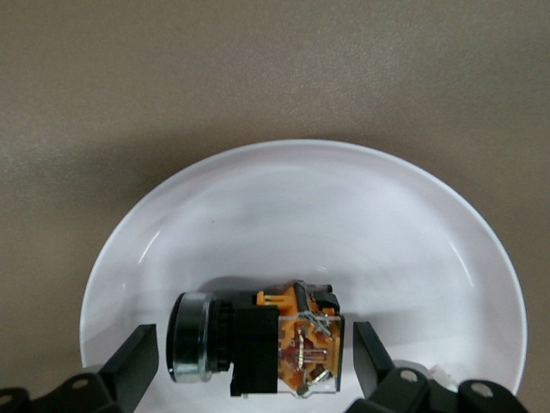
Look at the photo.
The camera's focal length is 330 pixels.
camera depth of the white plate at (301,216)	14.0 cm
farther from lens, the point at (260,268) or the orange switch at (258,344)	the point at (260,268)
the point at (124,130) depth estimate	13.6 cm
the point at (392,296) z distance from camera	14.9 cm
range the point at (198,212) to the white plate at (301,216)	4.3 cm
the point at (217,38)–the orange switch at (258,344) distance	11.8 cm
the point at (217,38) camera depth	12.7 cm
